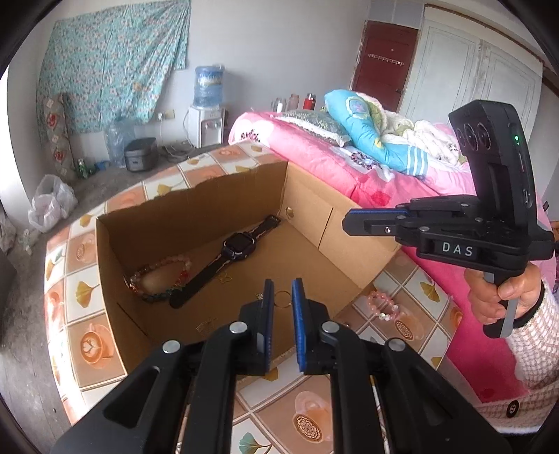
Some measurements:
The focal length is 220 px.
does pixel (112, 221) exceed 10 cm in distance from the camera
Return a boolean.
True

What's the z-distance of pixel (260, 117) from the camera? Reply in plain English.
The estimated depth of pixel (260, 117) from the camera is 71.5 cm.

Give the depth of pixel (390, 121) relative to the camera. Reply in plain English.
From where the picture was taken, pixel (390, 121) is about 83.6 cm away.

